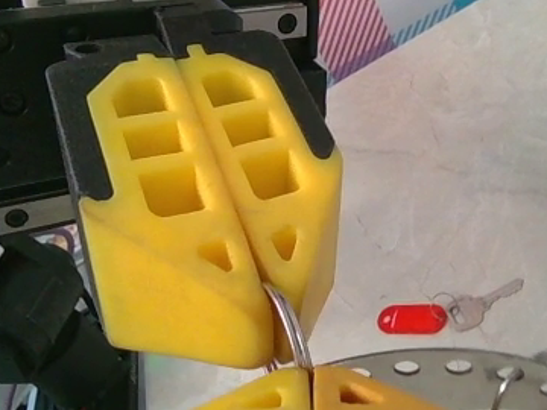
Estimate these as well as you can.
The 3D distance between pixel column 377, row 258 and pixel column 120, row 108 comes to 14.3 in.
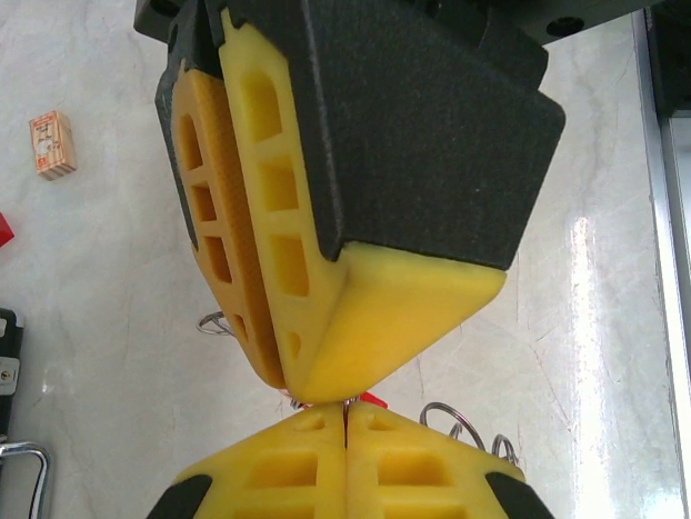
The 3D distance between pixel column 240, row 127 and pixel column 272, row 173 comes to 0.4 in.
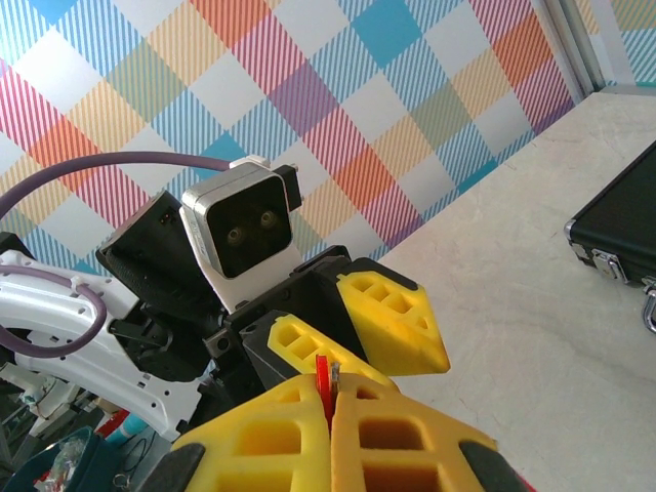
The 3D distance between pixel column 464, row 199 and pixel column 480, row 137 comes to 5.3 in.
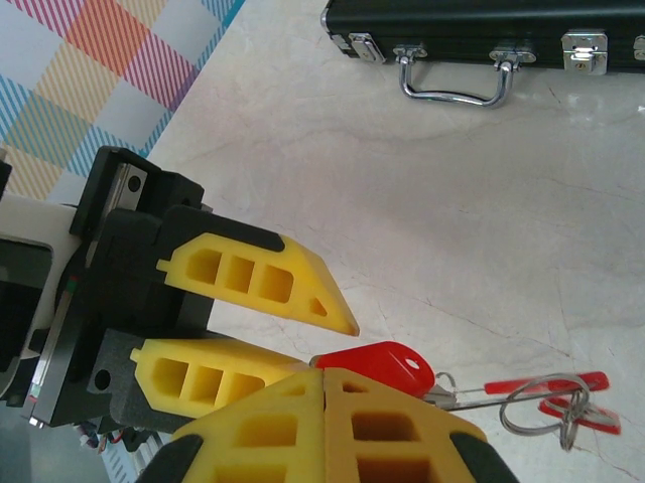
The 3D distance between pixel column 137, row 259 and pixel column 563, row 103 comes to 12.8 in.
